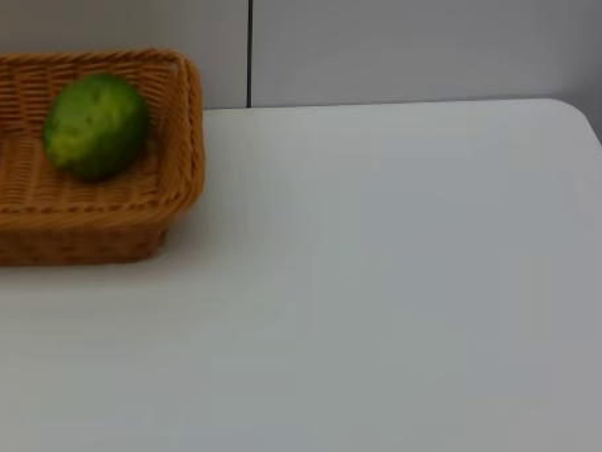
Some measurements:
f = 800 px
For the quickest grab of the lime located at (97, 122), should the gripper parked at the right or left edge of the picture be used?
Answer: Left
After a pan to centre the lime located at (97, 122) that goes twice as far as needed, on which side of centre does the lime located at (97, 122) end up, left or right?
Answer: Right
